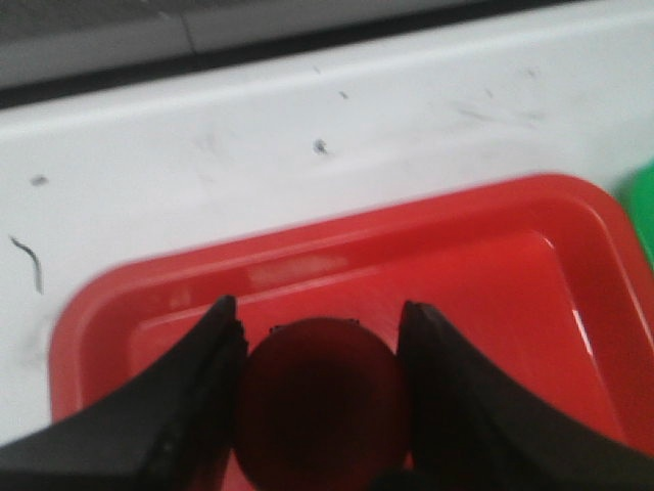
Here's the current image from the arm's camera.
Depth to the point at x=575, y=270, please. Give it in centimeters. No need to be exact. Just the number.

25

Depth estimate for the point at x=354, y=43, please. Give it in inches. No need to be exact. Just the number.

12

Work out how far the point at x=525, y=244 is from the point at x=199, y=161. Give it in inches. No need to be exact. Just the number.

7

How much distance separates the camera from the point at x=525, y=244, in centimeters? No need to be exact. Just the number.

26

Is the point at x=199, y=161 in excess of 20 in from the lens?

Nope

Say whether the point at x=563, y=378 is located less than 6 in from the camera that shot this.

Nope

